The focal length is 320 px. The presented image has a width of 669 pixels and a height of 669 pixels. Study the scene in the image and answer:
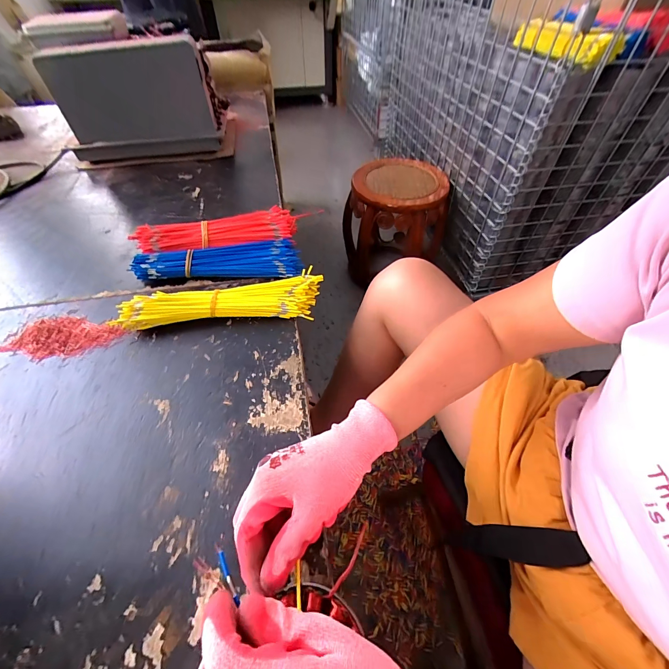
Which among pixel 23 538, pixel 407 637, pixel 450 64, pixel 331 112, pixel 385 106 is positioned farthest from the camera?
pixel 331 112

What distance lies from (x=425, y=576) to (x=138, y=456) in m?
0.700

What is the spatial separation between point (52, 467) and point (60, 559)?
92 millimetres

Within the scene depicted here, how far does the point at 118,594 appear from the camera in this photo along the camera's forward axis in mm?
262

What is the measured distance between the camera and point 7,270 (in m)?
0.500

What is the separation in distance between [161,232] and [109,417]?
0.299 meters

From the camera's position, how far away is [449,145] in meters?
1.028

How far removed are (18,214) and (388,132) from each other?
1438mm

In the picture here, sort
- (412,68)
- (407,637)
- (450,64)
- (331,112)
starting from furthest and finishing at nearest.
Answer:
(331,112) → (412,68) → (450,64) → (407,637)

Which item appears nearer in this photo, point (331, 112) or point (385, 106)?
point (385, 106)

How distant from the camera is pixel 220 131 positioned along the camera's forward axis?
28.80 inches

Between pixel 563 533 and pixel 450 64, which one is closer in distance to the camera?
pixel 563 533

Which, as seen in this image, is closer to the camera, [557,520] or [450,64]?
[557,520]

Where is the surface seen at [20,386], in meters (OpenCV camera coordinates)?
(-0.376, 0.062, 0.379)

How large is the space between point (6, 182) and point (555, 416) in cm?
108.1

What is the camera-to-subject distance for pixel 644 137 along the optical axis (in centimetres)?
74.9

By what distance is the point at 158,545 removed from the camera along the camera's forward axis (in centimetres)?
28.2

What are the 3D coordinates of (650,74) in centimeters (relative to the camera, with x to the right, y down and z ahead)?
(65.1, -53.5, 65.2)

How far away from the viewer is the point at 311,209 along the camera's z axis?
1.673m

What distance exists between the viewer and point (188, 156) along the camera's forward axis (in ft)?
2.440

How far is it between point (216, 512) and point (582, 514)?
32.6cm

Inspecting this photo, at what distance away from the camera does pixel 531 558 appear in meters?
0.307

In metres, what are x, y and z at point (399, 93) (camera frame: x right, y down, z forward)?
(0.265, -0.977, 1.282)
